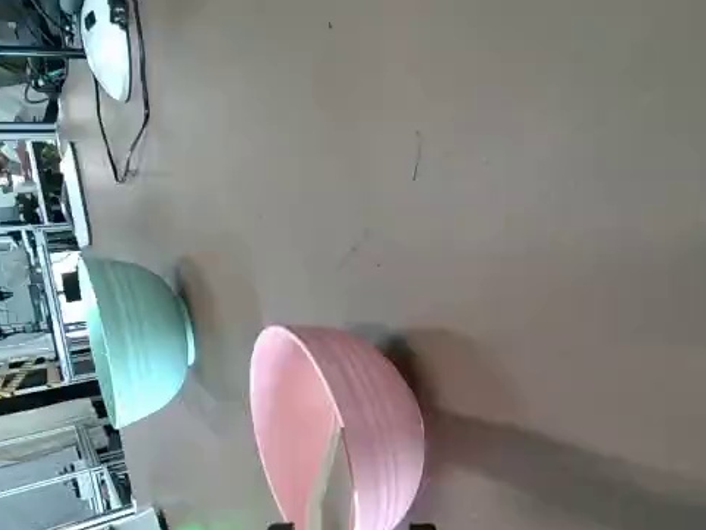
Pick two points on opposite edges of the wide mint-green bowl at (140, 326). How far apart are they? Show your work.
True size ≈ 16.3 cm
Edge pixels: (127, 264), (156, 411)
Size in pixels = √((156 - 127)² + (411 - 264)²) = 150 px
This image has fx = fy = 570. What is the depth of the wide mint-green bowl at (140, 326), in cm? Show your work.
Distance from the camera = focal length × true size / size in pixels = 570 × 16.3 / 150 = 61.9 cm
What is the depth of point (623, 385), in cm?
17.9
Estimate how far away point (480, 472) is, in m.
0.248
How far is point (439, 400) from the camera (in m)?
0.264
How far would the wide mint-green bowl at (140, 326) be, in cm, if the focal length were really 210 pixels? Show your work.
Distance from the camera = focal length × true size / size in pixels = 210 × 16.3 / 150 = 22.8 cm
